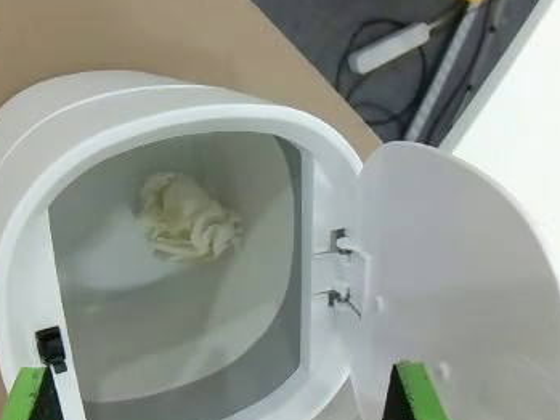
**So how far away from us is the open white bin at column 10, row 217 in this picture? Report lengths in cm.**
Roughly 14.2 centimeters.

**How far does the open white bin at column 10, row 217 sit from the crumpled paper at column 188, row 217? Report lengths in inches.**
That's roughly 5.6 inches.

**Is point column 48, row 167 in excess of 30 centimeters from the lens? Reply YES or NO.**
NO.

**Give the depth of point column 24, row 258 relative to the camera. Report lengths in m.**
That's 0.149 meters.

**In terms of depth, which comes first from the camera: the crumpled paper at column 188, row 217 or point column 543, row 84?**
It's the crumpled paper at column 188, row 217.

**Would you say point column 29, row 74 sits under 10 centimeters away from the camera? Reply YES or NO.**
NO.

